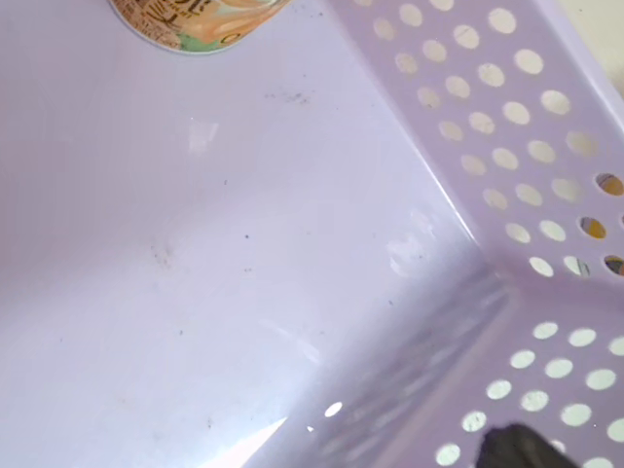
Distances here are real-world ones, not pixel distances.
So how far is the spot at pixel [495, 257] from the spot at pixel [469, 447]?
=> about 6.7 cm
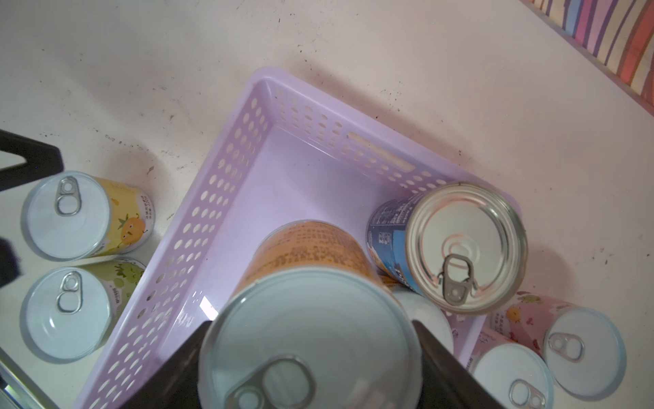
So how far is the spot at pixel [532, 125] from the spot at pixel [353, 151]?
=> about 24.4 cm
